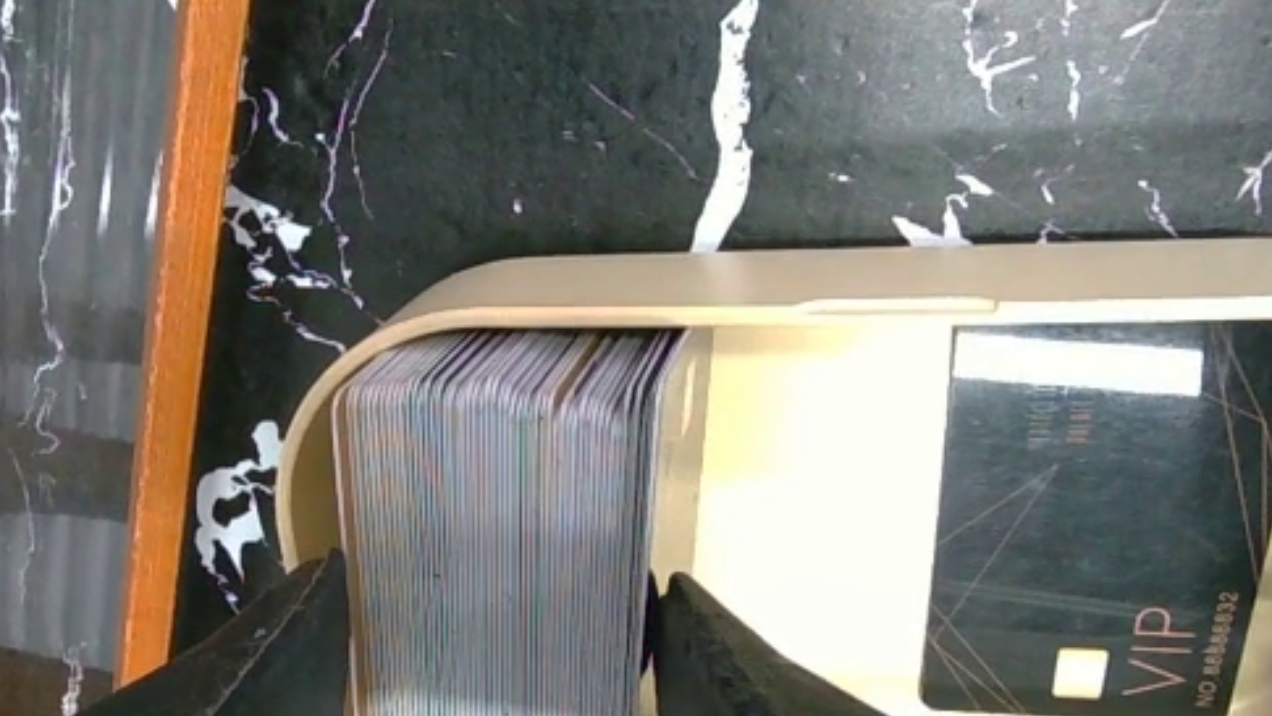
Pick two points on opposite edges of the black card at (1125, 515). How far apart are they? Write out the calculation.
Physical span: about 5.5 cm
Endpoints: (941, 498), (1270, 530)
Span in pixels = sqrt((1270 - 941)^2 + (530 - 498)^2) = 331 px
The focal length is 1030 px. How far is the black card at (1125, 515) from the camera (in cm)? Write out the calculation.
Distance from the camera = focal length * physical span / span in pixels = 1030 * 5.5 / 331 = 17.1 cm
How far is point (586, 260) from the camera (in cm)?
17.7
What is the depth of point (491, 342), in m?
0.15
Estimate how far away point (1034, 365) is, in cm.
17.3
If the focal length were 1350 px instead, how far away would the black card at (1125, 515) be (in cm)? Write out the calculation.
Distance from the camera = focal length * physical span / span in pixels = 1350 * 5.5 / 331 = 22.4 cm
